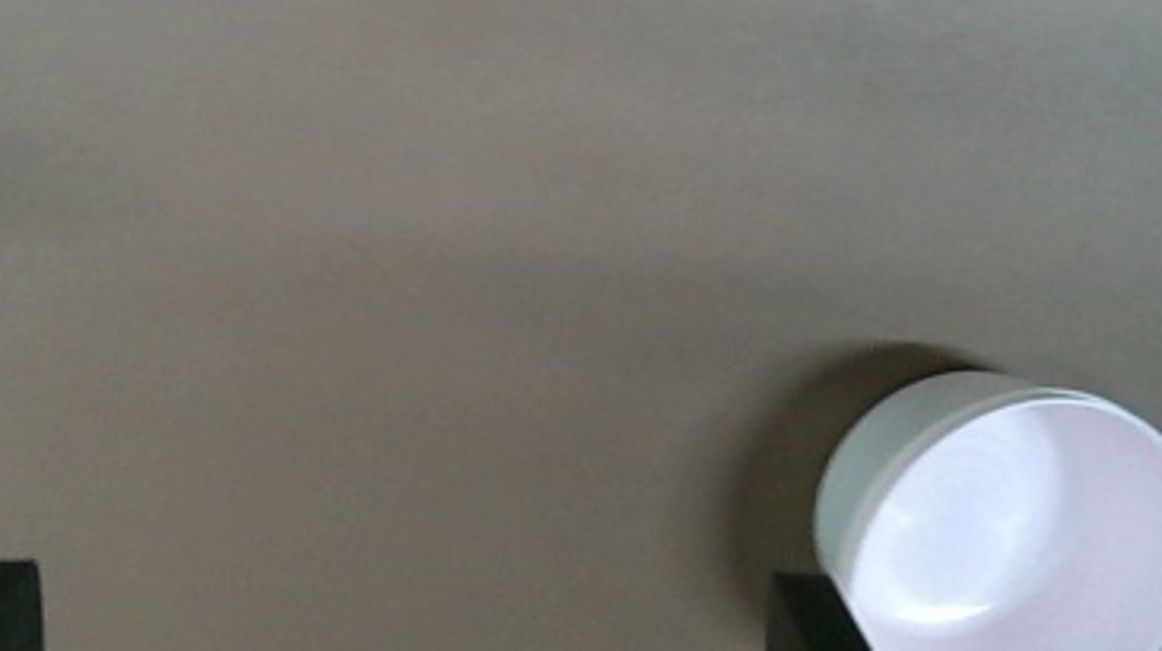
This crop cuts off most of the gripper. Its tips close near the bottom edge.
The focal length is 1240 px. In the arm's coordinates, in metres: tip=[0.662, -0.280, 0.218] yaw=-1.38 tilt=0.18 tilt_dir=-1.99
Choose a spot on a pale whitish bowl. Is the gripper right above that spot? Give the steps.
Pale whitish bowl: pixel (1017, 544)
Where the gripper would land: (343, 252)
Error right in the picture ≈ 0.216 m
Error up in the picture ≈ -0.108 m
Picture right, in the arm's axes = (cos(yaw), sin(yaw)) = (cos(-1.38), sin(-1.38)) = (0.190, -0.982)
Picture up, in the arm's axes = (-sin(yaw), cos(yaw)) = (0.982, 0.190)
Move = error right × picture right + error up × picture up = 0.216 × (0.190, -0.982) + (-0.108) × (0.982, 0.190) = (-0.065, -0.233) m
Goal = tip + move = (0.662, -0.280) + (-0.065, -0.233) = (0.597, -0.513) m
Distance to move = √((-0.065)² + (-0.233)²) = 0.242 m
Lined up (within 0.02 m)? 0.242 ≥ 0.02, so no
